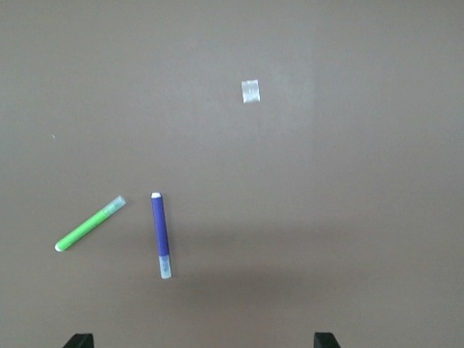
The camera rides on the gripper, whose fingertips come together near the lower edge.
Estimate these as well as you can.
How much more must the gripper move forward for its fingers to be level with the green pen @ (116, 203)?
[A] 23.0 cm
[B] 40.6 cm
[B]
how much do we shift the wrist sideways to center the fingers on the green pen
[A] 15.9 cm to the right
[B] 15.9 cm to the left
[B]
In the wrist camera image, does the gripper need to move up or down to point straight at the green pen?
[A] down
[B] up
[B]
